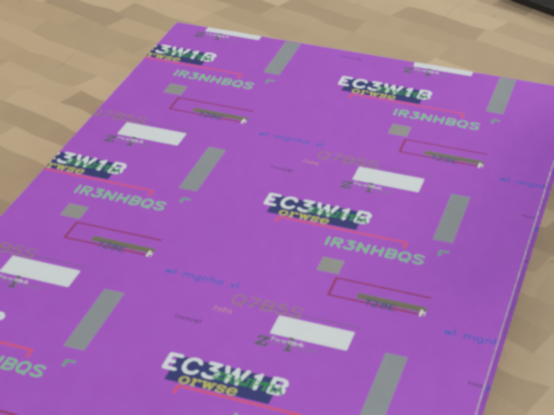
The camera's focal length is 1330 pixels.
Q1. Work out which of the spot at pixel (394,162) and the spot at pixel (377,340) is closer to the camera.
A1. the spot at pixel (377,340)

Q2. Let me know whether the spot at pixel (351,402) is farther from the camera than 58 centimetres.
A2. nope

Q3. What distance separates the spot at pixel (296,223) from the camera? Measure in cm. No need to be exact. Say it as you would aloud.
A3. thirty-nine centimetres

Q4. In this picture, how far from the camera is the spot at pixel (524,86)? Measure in cm. No need to be exact. Say it as you would aloud.
A4. forty-six centimetres

Q5. Of the spot at pixel (220,198) and the spot at pixel (316,37), which one is farther from the camera?
A5. the spot at pixel (316,37)

Q6. Calculate the distance from the spot at pixel (296,223) to the spot at pixel (351,402). Measure in cm. No need to be exact. Say it as you would aloud.
A6. eight centimetres

